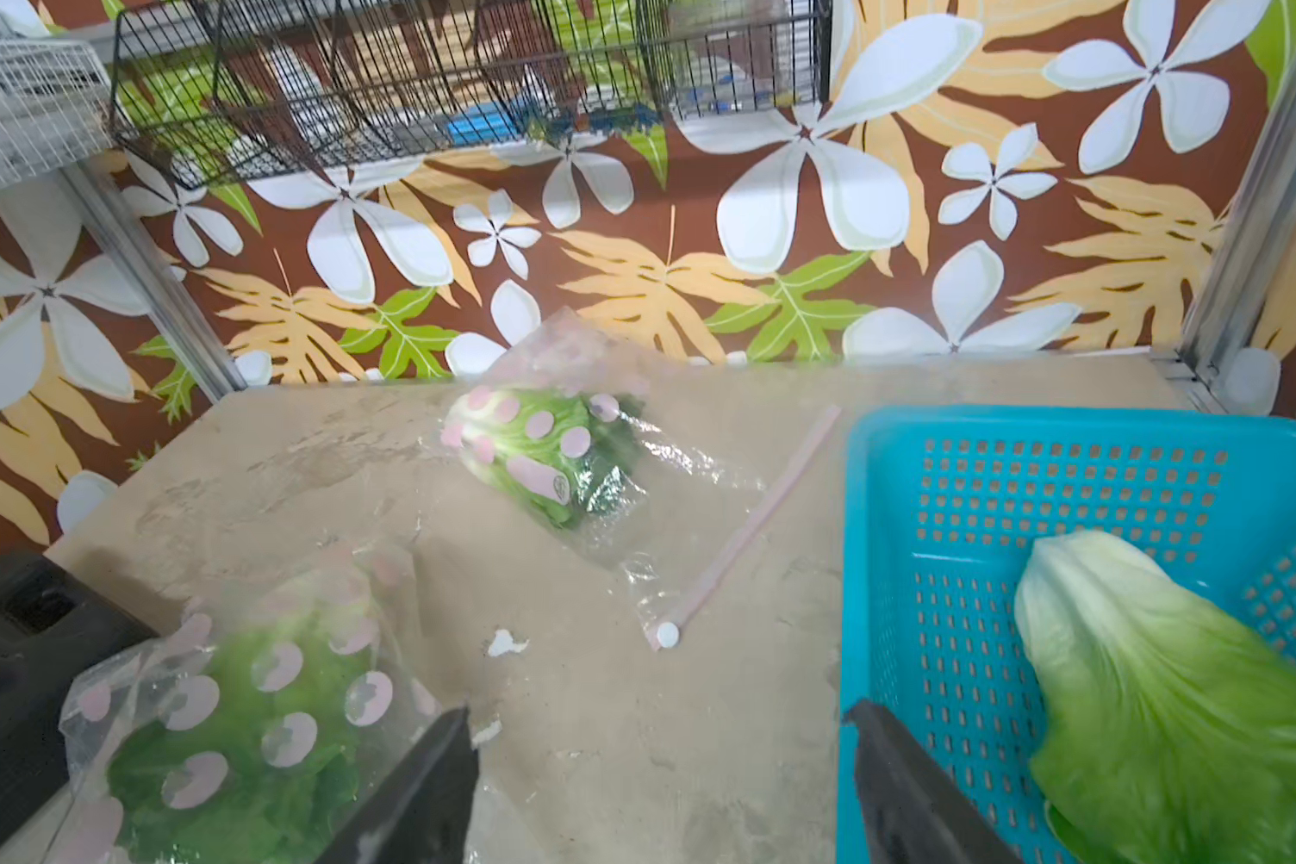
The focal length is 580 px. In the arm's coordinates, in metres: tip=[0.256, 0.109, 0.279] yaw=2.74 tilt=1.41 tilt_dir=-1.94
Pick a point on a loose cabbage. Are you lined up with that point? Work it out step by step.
Loose cabbage: at (1194, 726)
Spot straight below the gripper: below the image
Error right in the image: about 0.194 m
Error up in the image: about 0.079 m
Image right, in the arm's axes = (cos(yaw), sin(yaw)) = (cos(2.74), sin(2.74)) = (-0.920, 0.391)
Image up, in the arm's axes = (-sin(yaw), cos(yaw)) = (-0.391, -0.920)
Move = error right * image right + error up * image up = 0.194 * (-0.920, 0.391) + 0.079 * (-0.391, -0.920) = (-0.209, 0.003) m
Target = tip + move = (0.256, 0.109) + (-0.209, 0.003) = (0.047, 0.112) m
Length of the move = sqrt((-0.209)^2 + 0.003^2) = 0.209 m
Lined up (within 0.02 m)? 0.209 >= 0.02, so no
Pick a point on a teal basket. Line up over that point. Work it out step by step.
Teal basket: at (1091, 438)
Spot straight below the gripper: below the image
Error right in the image: about 0.240 m
Error up in the image: about 0.239 m
Image right, in the arm's axes = (cos(yaw), sin(yaw)) = (cos(2.74), sin(2.74)) = (-0.920, 0.391)
Image up, in the arm's axes = (-sin(yaw), cos(yaw)) = (-0.391, -0.920)
Move = error right * image right + error up * image up = 0.240 * (-0.920, 0.391) + 0.239 * (-0.391, -0.920) = (-0.314, -0.126) m
Target = tip + move = (0.256, 0.109) + (-0.314, -0.126) = (-0.058, -0.017) m
Length of the move = sqrt((-0.314)^2 + (-0.126)^2) = 0.338 m
Lined up already (within 0.02 m)? 0.338 >= 0.02, so no
